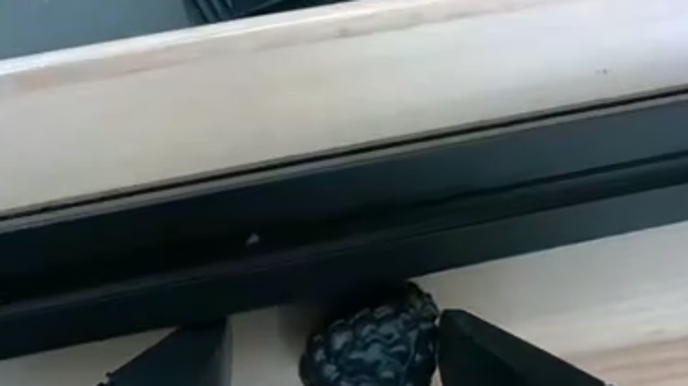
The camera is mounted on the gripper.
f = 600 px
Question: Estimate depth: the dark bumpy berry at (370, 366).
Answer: 10.4 cm

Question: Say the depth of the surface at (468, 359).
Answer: 9.3 cm

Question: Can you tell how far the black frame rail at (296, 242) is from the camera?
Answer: 10.3 cm

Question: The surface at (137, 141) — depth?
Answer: 10.4 cm

